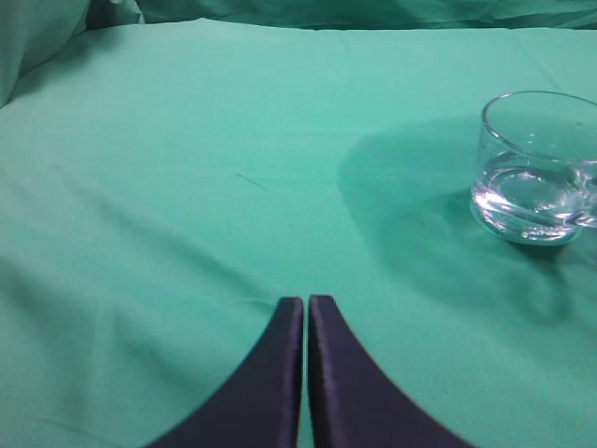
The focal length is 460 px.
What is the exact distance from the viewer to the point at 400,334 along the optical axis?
25.6cm

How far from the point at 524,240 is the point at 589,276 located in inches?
1.62

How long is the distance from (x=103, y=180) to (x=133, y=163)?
30mm

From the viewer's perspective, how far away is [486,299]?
10.74 inches

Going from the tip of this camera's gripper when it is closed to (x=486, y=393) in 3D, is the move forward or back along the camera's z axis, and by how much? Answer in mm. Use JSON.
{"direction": "forward", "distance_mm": 107}

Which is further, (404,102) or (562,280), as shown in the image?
(404,102)

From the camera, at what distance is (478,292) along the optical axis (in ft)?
0.908

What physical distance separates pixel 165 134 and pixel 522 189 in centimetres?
30.3

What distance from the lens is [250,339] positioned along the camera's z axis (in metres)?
0.256

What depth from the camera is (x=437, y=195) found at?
0.351 m

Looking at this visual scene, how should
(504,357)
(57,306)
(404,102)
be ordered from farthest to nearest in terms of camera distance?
1. (404,102)
2. (57,306)
3. (504,357)

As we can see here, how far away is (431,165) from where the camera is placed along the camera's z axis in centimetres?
38.0

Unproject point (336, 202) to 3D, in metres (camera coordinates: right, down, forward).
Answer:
(0.029, -0.005, 0.349)

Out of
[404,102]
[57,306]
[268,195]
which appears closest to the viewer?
[57,306]

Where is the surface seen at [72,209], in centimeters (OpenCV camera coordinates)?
(-17.1, 0.1, 35.0)

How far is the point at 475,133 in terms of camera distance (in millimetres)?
415

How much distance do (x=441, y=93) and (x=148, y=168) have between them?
0.297 meters

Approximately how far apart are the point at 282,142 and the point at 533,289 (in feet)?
0.770

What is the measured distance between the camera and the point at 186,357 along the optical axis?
249mm

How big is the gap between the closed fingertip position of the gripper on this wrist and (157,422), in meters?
0.146

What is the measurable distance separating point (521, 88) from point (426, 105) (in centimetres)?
10.6

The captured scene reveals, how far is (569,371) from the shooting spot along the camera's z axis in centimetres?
23.3

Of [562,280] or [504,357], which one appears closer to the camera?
[504,357]

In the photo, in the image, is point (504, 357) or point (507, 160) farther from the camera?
point (507, 160)

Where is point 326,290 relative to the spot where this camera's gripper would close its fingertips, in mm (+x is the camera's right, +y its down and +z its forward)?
(14, 15, 162)

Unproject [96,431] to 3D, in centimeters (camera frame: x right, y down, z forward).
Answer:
(-9.8, 10.8, 22.4)

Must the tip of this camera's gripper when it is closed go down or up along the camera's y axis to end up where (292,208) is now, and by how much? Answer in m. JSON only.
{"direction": "up", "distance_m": 0.035}
